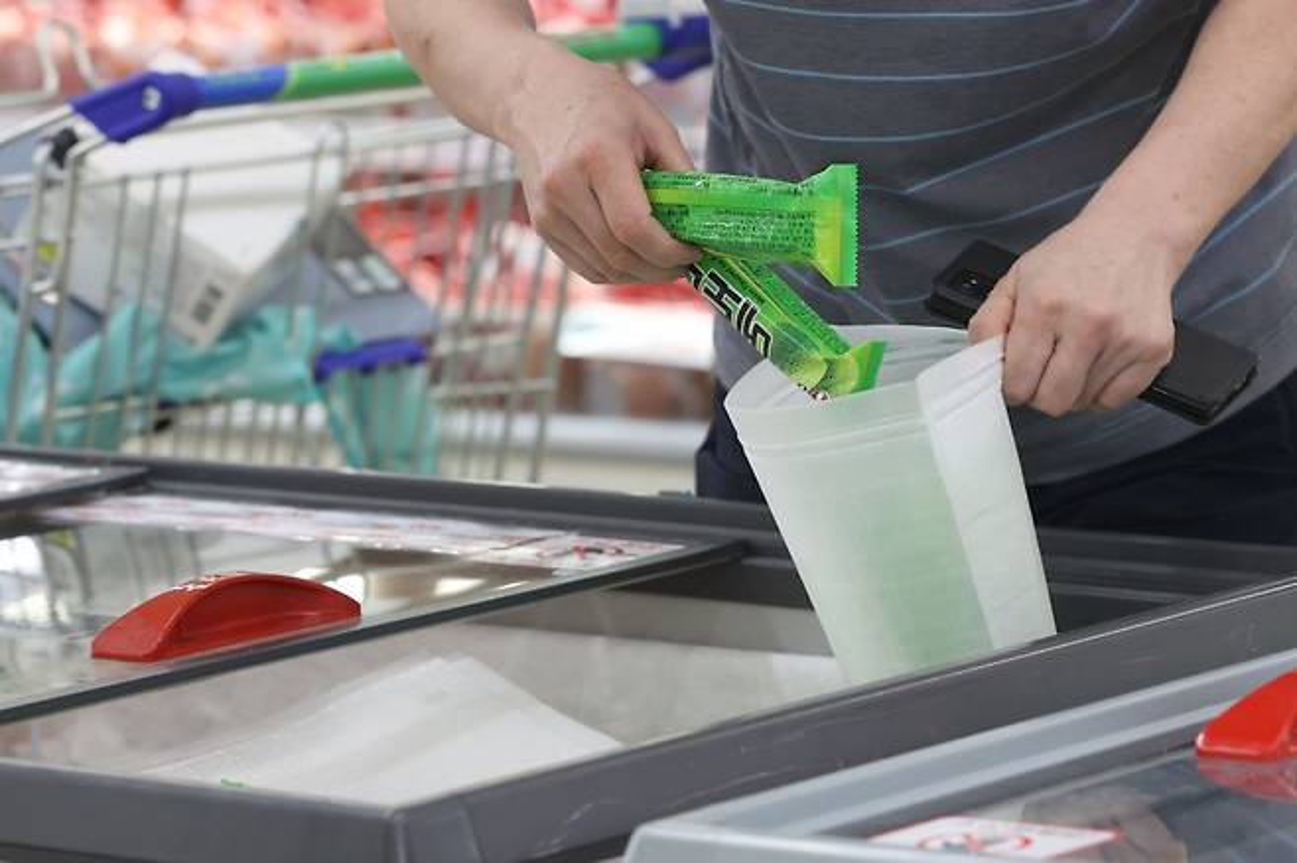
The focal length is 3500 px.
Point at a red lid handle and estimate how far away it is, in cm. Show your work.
Pixel: (221, 615)
Endpoints: (95, 639), (359, 603)
Apparent size = √((359 − 95)² + (639 − 603)²) = 266 px
Real size ≈ 12.6 cm
Distance from the camera = focal length × real size ÷ apparent size = 3500 × 12.6 ÷ 266 = 165.8 cm
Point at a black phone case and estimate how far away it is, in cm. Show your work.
Pixel: (1175, 383)
Endpoints: (943, 272), (1242, 391)
Apparent size = √((1242 − 943)² + (391 − 272)²) = 322 px
Real size ≈ 15.7 cm
Distance from the camera = focal length × real size ÷ apparent size = 3500 × 15.7 ÷ 322 = 170.7 cm
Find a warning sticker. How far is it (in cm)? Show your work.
Pixel: (996, 838)
Endpoints: (870, 840), (1118, 838)
Apparent size = √((1118 − 870)² + (840 − 838)²) = 248 px
Real size ≈ 9.2 cm
Distance from the camera = focal length × real size ÷ apparent size = 3500 × 9.2 ÷ 248 = 129.8 cm
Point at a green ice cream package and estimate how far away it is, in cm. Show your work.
Pixel: (765, 217)
Endpoints: (649, 198), (858, 231)
Apparent size = √((858 − 649)² + (231 − 198)²) = 212 px
Real size ≈ 9.8 cm
Distance from the camera = focal length × real size ÷ apparent size = 3500 × 9.8 ÷ 212 = 161.8 cm
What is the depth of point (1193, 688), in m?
1.459
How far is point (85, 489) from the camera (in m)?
2.059
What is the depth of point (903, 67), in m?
1.949
